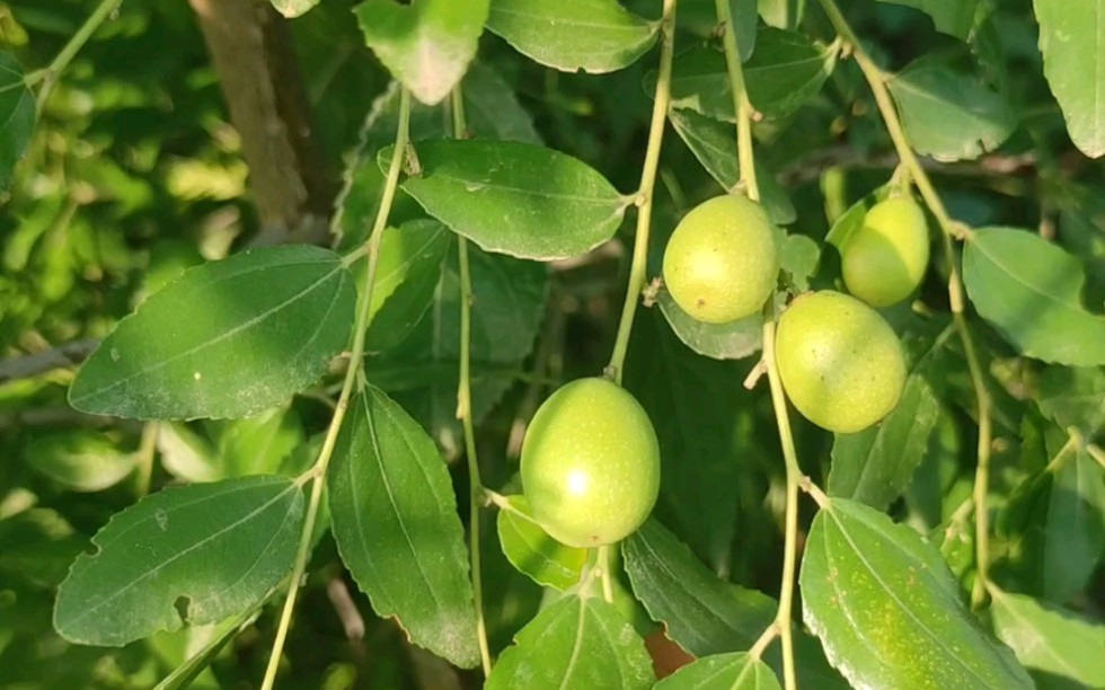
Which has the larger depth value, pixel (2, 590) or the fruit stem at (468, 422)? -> pixel (2, 590)
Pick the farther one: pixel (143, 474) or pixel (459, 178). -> pixel (143, 474)
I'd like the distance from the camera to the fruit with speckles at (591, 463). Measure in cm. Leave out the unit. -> 30.8
